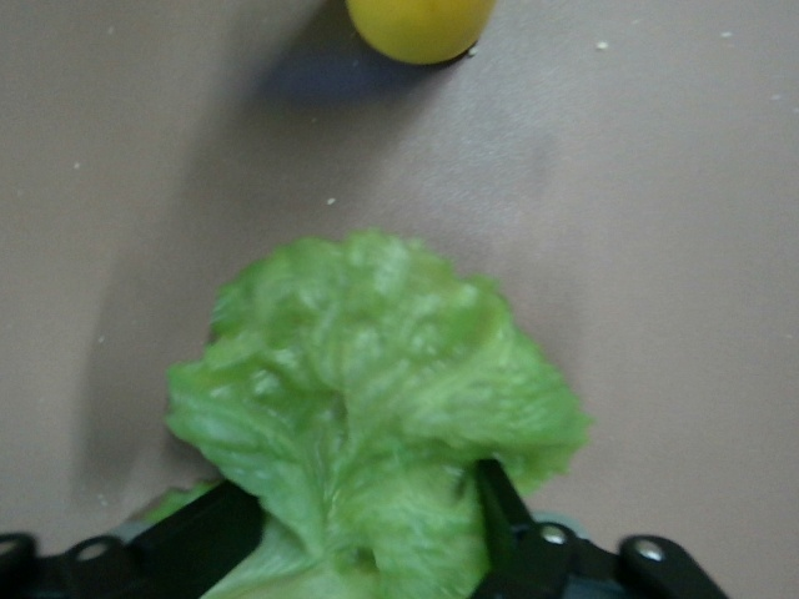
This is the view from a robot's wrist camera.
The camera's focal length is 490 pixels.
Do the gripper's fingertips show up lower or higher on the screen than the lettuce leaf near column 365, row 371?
In the photo, the gripper's fingertips appear lower than the lettuce leaf near column 365, row 371.
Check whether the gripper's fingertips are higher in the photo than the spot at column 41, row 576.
Yes.
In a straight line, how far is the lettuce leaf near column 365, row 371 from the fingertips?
I'd put it at 5.5 centimetres.
